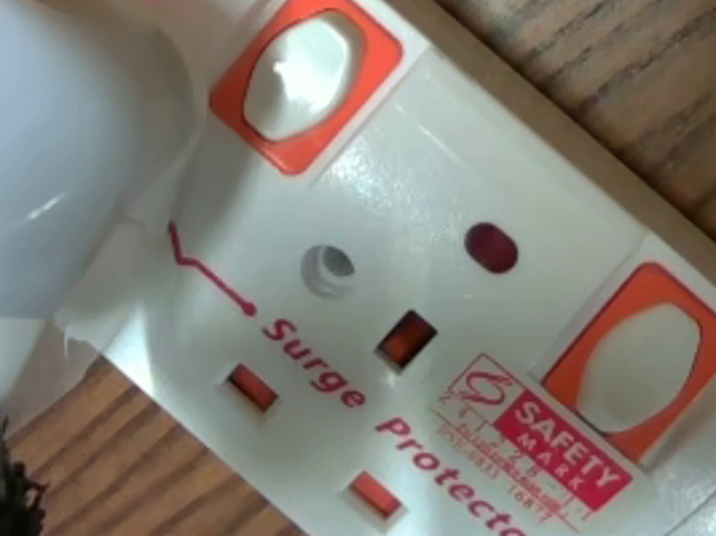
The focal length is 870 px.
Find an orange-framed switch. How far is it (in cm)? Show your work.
Location: (652, 347)
Edges: (589, 422), (698, 297)
Size in the image = √((698 − 589)² + (422 − 297)²) = 166 px
Physical size ≈ 2.0 cm
Distance = focal length × physical size ÷ size in the image = 870 × 2.0 ÷ 166 = 10.5 cm
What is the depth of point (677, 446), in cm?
10.6
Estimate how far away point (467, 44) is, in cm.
11.9
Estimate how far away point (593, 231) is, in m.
0.107
